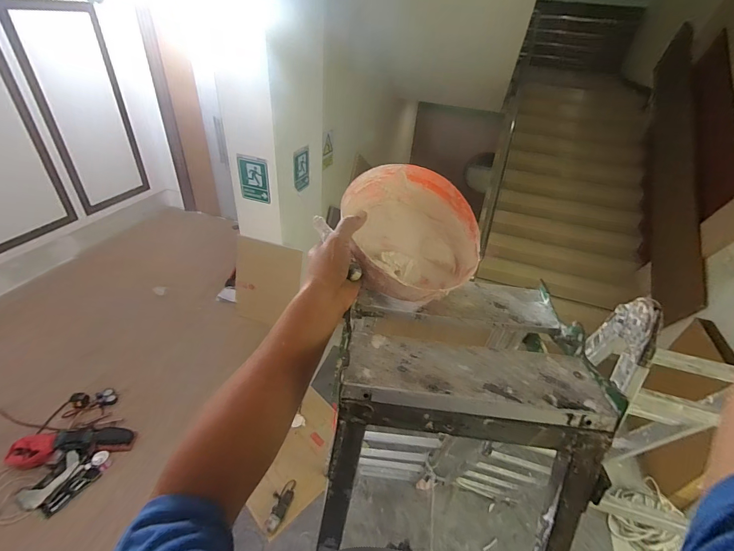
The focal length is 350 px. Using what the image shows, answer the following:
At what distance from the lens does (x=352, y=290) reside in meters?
0.435

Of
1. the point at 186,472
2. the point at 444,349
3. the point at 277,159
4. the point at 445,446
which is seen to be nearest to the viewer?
the point at 186,472

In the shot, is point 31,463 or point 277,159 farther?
point 277,159

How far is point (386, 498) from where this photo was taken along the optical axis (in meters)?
2.235

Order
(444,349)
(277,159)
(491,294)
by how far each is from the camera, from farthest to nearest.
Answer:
(277,159) → (491,294) → (444,349)

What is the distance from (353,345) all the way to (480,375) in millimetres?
144

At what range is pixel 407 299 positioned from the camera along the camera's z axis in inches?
18.82

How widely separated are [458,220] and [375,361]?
0.286 metres

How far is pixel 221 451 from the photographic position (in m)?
0.346

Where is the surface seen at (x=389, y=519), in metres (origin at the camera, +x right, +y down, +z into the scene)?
(0.141, 1.506, 2.171)

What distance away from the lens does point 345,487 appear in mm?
403

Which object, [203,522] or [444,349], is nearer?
[203,522]

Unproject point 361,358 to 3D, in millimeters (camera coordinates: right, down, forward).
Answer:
(-7, 92, 389)

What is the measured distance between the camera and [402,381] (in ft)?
1.191

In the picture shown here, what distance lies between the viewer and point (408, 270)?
50.5cm

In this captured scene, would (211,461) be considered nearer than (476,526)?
Yes

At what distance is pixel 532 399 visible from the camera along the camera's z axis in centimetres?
35.5

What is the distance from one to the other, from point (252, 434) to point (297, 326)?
0.389 feet

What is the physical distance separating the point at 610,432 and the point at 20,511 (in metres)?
2.839

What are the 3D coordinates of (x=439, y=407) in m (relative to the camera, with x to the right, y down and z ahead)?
(0.072, 0.132, 0.351)

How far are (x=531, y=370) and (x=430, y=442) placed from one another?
0.950 metres

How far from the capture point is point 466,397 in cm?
35.3

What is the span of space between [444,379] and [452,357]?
0.137ft
